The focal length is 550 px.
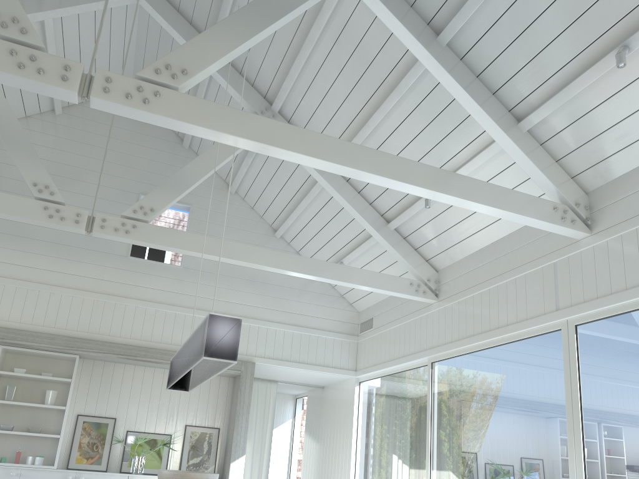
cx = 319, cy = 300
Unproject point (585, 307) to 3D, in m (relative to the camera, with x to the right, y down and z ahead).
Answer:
(2.20, 0.07, 4.56)

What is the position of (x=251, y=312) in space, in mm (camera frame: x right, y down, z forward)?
(-1022, 194, 8231)

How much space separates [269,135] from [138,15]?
452 centimetres

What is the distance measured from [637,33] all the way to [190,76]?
2947 millimetres

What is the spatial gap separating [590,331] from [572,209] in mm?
1041

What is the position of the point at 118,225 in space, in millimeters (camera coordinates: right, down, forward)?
(-2021, -747, 5525)

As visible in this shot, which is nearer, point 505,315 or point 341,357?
point 505,315

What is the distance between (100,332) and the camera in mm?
7388

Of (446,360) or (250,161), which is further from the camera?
(250,161)

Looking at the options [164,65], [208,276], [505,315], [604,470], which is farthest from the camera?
[208,276]

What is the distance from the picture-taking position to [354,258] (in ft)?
25.7

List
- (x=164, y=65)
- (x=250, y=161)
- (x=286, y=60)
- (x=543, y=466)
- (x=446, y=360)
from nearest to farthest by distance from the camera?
(x=164, y=65) → (x=543, y=466) → (x=286, y=60) → (x=446, y=360) → (x=250, y=161)

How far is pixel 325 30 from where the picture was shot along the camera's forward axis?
5.29 meters

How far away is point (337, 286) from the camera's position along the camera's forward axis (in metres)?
8.75

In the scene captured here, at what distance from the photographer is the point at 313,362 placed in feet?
27.6

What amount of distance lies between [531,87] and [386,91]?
1.45 meters

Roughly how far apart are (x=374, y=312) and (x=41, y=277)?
4667 mm

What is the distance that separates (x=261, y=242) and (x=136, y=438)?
11.1 feet

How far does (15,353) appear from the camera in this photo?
24.0 ft

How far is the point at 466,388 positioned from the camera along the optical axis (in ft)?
19.5

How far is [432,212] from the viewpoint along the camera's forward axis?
6.16 metres

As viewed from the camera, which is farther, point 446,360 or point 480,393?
point 446,360

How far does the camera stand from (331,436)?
359 inches
